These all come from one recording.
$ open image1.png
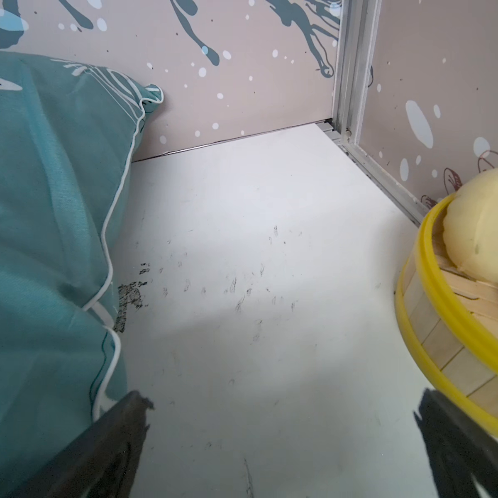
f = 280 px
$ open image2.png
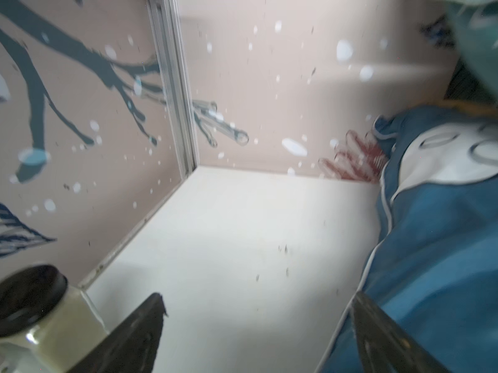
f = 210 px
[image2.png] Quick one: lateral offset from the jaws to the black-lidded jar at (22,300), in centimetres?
left by 15.6cm
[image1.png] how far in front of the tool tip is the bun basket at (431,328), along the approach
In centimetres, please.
about 7.8cm
